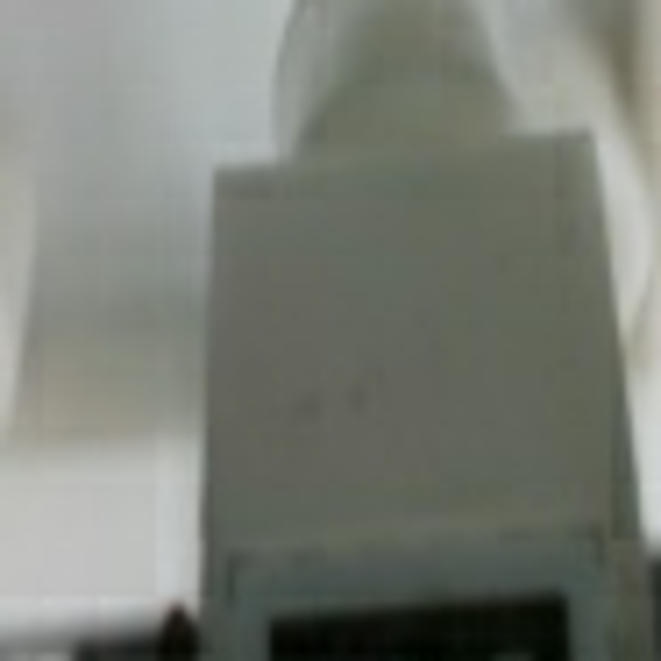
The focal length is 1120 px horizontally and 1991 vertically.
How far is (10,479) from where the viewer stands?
0.720ft

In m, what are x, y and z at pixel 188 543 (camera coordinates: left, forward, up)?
(0.028, 0.226, -0.024)

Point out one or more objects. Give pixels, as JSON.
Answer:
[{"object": "leg", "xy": [415, 309]}]

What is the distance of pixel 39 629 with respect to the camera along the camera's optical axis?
232mm

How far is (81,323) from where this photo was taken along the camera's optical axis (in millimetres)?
235

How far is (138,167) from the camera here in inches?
8.77

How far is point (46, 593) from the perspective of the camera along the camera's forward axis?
229 millimetres

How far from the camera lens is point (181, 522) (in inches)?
8.82

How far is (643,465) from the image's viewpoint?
0.221 metres

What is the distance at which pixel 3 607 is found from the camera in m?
0.229

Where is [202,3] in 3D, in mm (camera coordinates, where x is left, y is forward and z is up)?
(24, 210, 35)
